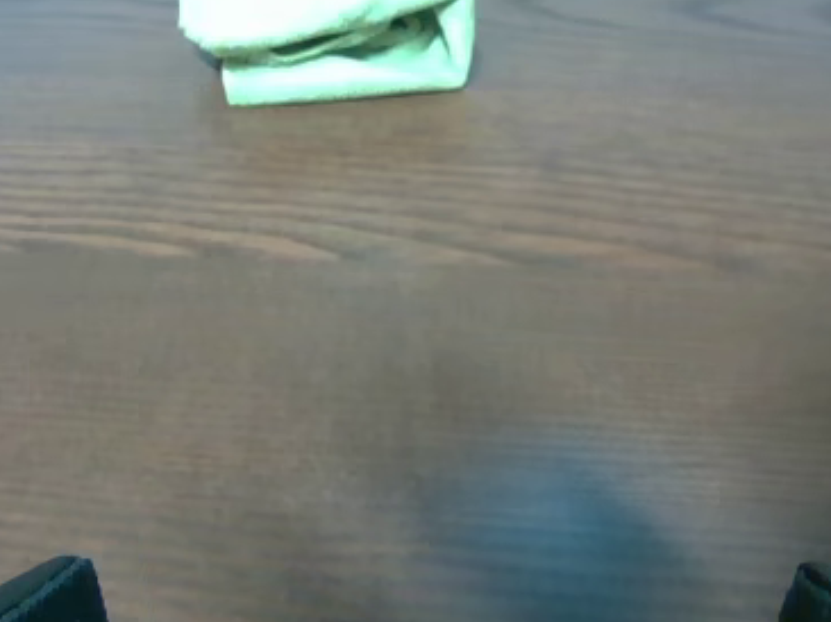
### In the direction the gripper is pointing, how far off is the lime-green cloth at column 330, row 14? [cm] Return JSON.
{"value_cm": 32.2}

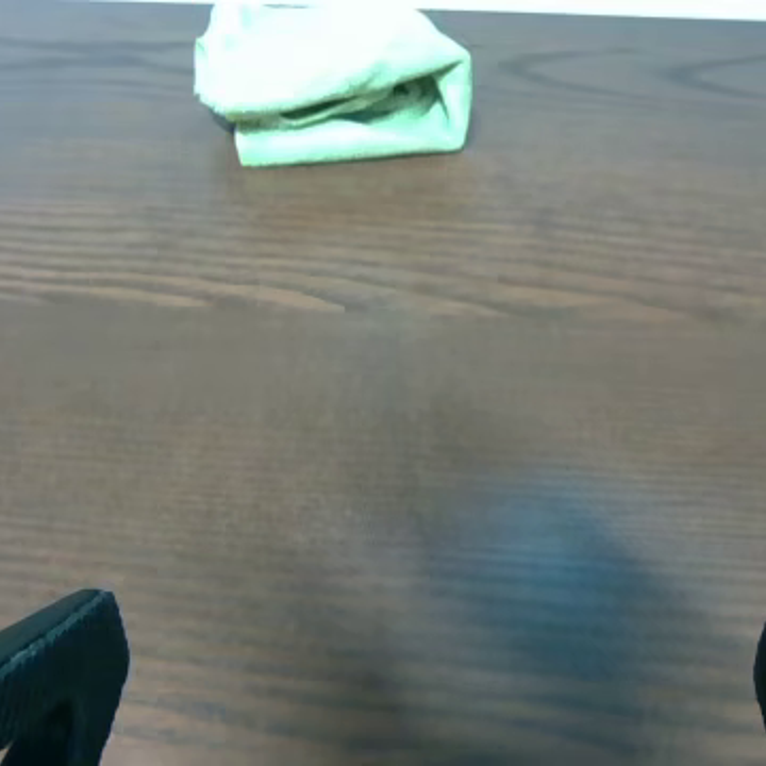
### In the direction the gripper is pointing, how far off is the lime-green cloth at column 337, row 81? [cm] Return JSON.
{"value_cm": 32.1}

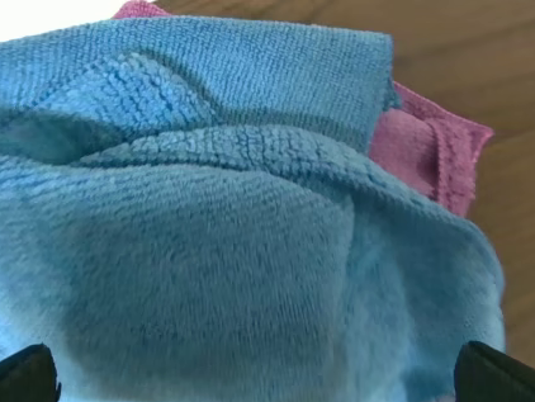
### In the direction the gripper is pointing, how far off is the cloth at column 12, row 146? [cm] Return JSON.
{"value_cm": 4.5}

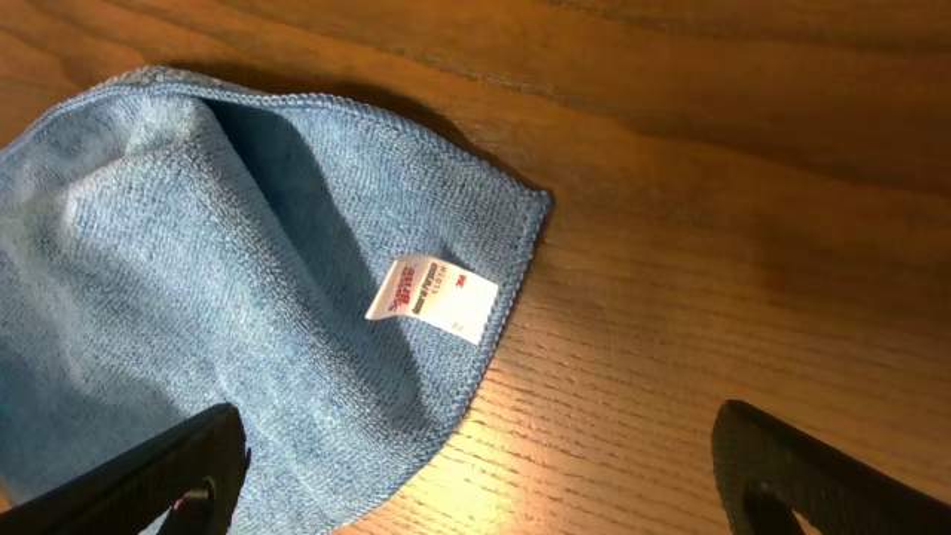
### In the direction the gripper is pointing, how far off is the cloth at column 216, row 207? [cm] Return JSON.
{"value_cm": 6.5}

